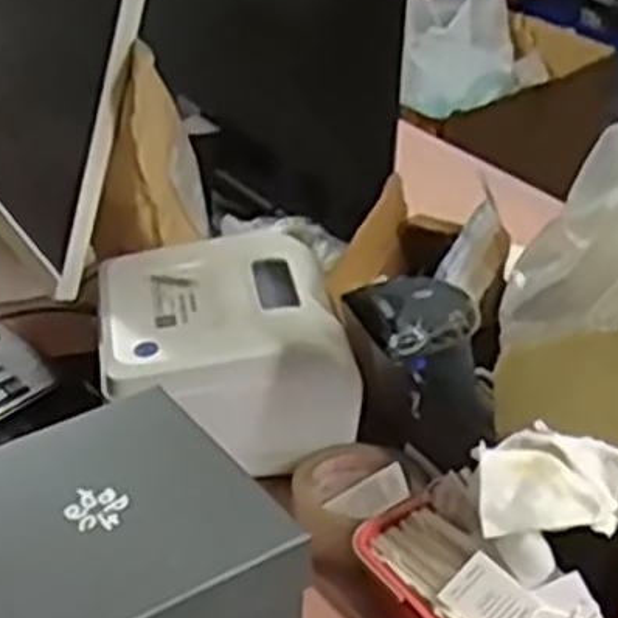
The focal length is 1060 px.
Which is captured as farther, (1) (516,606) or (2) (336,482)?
(2) (336,482)

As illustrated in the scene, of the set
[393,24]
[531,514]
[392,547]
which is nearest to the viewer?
[531,514]

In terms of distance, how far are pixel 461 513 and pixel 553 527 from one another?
10.3 centimetres

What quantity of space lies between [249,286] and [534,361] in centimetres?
22.7

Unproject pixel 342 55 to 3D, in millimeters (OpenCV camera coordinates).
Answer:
(28, -216, 955)

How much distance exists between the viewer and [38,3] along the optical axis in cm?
111.8

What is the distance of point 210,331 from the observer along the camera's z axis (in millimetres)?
804

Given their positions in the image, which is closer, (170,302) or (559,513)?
(559,513)

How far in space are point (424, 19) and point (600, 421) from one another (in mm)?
1720

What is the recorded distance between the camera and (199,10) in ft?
3.33

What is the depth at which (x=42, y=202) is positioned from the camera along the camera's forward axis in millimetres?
1220

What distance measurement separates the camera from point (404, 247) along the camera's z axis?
36.30 inches

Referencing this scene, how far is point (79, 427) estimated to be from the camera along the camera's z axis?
23.91 inches

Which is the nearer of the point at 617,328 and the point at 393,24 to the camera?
the point at 617,328

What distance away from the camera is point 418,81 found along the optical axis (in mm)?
2194

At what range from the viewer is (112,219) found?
885 millimetres

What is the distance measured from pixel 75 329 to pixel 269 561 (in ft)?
1.72

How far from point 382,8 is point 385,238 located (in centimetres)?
18.1

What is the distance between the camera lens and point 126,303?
838 millimetres

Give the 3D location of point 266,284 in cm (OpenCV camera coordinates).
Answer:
(-3.4, -1.8, 85.4)

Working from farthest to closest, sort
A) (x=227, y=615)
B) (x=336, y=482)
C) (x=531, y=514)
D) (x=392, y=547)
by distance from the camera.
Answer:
(x=336, y=482)
(x=392, y=547)
(x=531, y=514)
(x=227, y=615)

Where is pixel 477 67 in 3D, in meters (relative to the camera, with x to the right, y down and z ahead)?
(0.343, -0.488, 2.281)

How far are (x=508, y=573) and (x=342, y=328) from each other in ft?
0.82
